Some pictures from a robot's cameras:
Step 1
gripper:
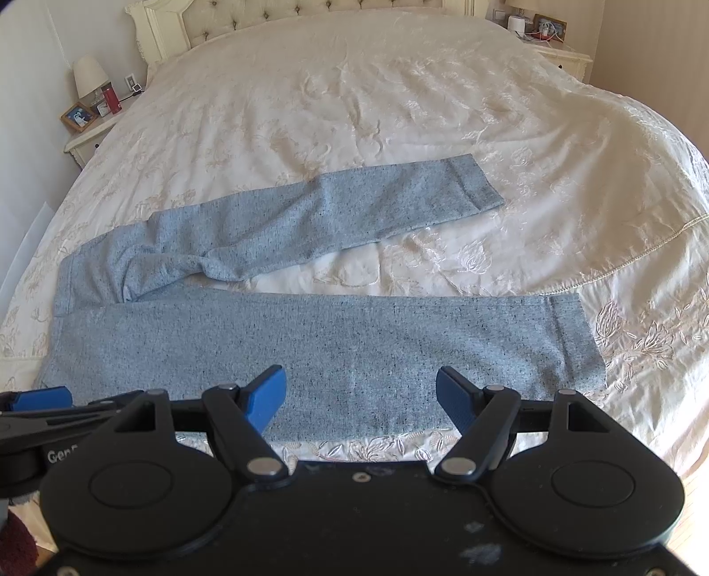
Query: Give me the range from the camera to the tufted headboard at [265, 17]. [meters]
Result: 1.210
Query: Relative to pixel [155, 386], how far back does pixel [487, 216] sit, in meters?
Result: 0.124
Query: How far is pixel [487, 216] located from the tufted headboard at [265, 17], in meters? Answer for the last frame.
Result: 1.639
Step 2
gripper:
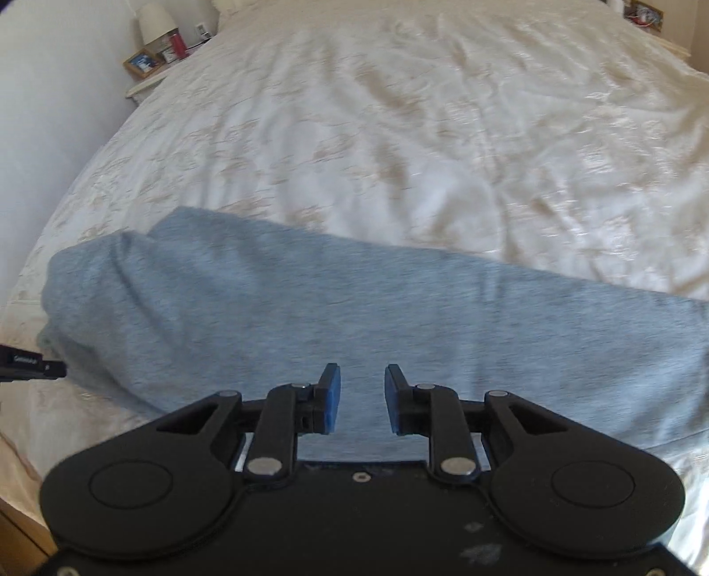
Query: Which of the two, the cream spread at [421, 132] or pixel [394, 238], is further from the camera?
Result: cream spread at [421, 132]
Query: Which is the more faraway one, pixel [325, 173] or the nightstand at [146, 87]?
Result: nightstand at [146, 87]
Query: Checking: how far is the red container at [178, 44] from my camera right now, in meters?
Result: 1.096
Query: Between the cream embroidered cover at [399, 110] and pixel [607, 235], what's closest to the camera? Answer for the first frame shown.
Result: pixel [607, 235]
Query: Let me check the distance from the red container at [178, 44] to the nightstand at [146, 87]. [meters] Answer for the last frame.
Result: 0.276
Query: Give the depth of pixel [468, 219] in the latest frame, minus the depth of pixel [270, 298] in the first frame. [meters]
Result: -0.154
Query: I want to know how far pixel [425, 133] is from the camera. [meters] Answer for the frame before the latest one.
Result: 0.642
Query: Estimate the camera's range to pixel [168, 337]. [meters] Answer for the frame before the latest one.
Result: 0.426
